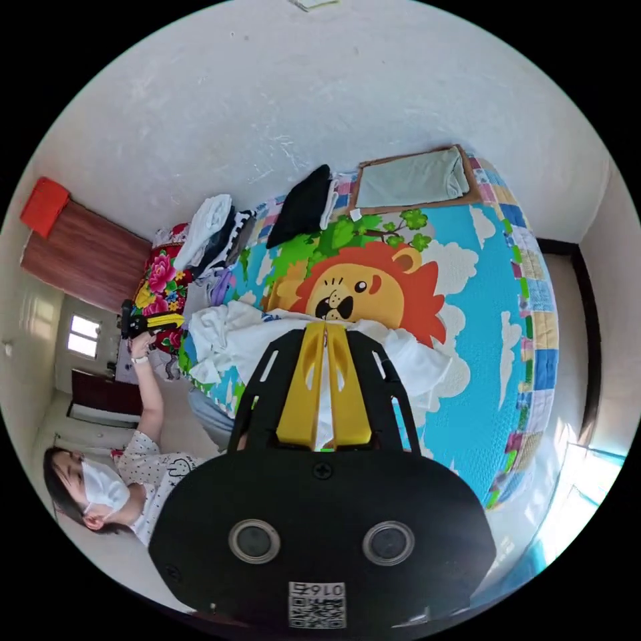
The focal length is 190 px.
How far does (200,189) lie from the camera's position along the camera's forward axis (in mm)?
746

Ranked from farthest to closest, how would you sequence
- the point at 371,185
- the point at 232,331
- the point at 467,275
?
the point at 232,331, the point at 371,185, the point at 467,275

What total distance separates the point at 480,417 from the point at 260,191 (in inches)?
46.80

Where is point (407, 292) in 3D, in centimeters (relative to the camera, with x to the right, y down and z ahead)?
(19.0, -7.4, 39.9)

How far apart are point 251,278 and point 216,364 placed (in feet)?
1.234

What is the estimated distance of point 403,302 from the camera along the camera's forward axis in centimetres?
39.8

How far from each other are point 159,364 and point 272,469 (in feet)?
4.185

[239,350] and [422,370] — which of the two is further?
[239,350]

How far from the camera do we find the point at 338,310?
0.479 m

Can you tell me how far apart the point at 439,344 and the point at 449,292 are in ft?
0.383

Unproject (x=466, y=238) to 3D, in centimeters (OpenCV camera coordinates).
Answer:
(34.4, -20.7, 34.9)

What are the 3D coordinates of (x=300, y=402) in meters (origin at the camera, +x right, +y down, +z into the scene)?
(-0.009, 0.030, 0.070)

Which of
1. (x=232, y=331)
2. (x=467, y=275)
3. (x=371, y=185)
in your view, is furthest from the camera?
(x=232, y=331)

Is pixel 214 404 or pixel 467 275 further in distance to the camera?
pixel 214 404

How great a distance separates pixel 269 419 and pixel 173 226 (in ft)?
5.314

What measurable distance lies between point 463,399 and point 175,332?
129.3 centimetres

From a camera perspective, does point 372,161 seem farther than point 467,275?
Yes

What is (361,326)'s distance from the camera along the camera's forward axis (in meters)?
0.384

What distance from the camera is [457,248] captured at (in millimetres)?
358

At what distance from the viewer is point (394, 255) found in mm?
443

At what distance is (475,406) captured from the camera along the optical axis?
0.265 metres

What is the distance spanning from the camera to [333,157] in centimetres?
59.0

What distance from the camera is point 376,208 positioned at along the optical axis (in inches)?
20.14
